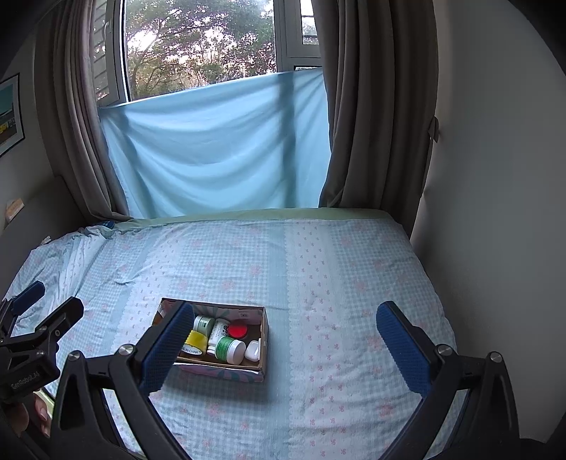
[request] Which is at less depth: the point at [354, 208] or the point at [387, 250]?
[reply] point at [387, 250]
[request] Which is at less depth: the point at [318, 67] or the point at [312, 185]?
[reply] point at [318, 67]
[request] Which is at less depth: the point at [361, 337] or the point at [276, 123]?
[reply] point at [361, 337]
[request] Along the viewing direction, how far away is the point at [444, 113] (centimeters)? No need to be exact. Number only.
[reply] 64
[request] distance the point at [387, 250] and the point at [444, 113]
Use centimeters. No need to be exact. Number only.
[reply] 69
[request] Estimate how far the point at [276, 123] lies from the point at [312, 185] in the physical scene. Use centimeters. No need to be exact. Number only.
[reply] 41
